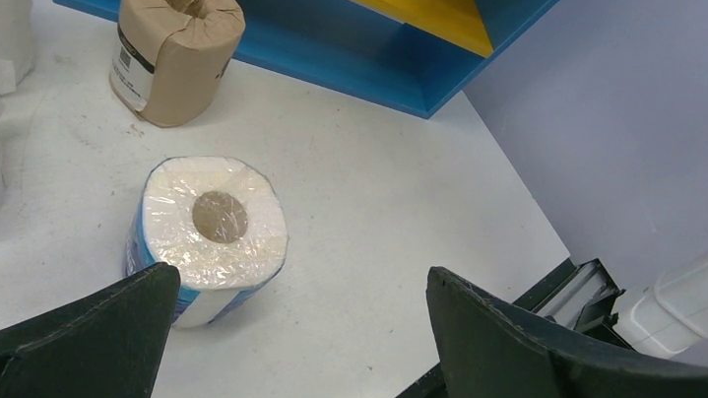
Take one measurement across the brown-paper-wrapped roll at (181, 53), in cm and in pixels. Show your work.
Real size: about 9.5 cm
Opposite edges: (118, 44), (228, 61)
Size in the image = sqrt((228 - 118)^2 + (61 - 44)^2) = 111 px
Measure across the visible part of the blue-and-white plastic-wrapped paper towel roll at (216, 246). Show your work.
Real size: about 10.4 cm
Opposite edges: (148, 178), (258, 288)
Size in the image = sqrt((258 - 148)^2 + (288 - 178)^2) = 156 px
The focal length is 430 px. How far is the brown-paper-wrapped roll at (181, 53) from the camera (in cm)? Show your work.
Distance from the camera = focal length * real size / size in the image = 430 * 9.5 / 111 = 36.8 cm
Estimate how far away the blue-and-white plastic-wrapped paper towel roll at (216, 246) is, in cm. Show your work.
Distance from the camera = focal length * real size / size in the image = 430 * 10.4 / 156 = 28.7 cm
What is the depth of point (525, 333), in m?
0.086
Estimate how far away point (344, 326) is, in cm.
43.8
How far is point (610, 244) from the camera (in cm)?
70.2
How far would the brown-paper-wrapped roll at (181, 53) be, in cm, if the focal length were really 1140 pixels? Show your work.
Distance from the camera = focal length * real size / size in the image = 1140 * 9.5 / 111 = 97.6 cm
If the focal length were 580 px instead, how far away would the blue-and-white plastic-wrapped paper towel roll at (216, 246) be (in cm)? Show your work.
Distance from the camera = focal length * real size / size in the image = 580 * 10.4 / 156 = 38.7 cm
